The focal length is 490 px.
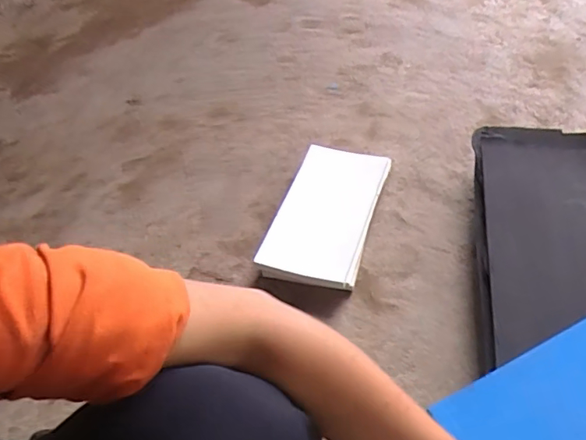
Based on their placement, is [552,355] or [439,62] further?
[439,62]

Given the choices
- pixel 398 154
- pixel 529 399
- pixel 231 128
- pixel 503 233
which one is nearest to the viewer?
pixel 529 399

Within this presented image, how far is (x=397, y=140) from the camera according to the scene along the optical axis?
99.7 centimetres

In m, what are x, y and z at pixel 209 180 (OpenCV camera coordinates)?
(-0.165, -0.078, 0.988)

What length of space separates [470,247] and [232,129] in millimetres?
577

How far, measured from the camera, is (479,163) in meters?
0.82

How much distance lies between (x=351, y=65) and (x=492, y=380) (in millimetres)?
850

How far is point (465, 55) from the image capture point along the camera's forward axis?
3.806ft

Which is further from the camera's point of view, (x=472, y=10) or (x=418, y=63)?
(x=472, y=10)

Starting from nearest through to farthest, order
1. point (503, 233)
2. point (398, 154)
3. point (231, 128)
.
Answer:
1. point (503, 233)
2. point (398, 154)
3. point (231, 128)

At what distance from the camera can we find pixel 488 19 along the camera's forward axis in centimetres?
126.1

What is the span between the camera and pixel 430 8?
1322mm

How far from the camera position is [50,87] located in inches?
49.20

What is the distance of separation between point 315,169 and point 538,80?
552 millimetres

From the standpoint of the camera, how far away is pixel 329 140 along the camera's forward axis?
3.343 feet

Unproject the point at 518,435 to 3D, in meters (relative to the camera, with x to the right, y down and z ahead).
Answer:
(0.246, 0.235, 0.523)

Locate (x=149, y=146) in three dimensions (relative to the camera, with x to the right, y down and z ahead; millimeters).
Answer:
(-304, -157, 1070)

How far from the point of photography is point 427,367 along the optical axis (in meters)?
0.69

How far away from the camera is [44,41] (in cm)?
140.2

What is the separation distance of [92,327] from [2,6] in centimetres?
179.3

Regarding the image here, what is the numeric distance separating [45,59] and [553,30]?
133.3 cm

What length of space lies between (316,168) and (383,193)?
0.14 metres
